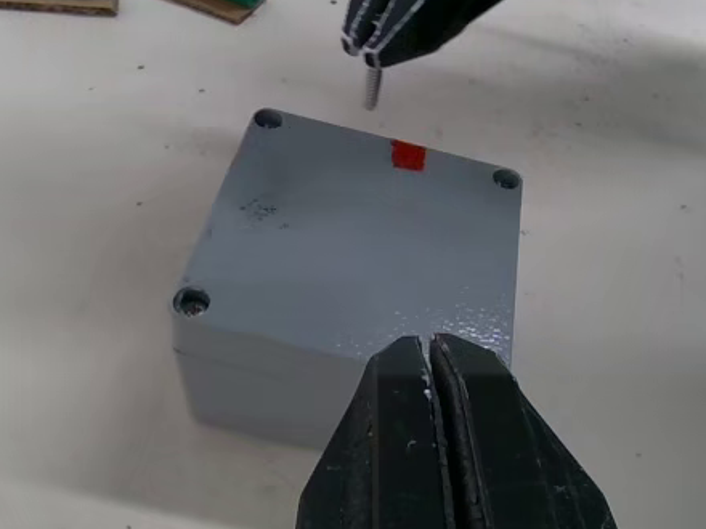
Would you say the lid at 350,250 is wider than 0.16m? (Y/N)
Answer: N
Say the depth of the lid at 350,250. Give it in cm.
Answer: Looks like 14.5cm.
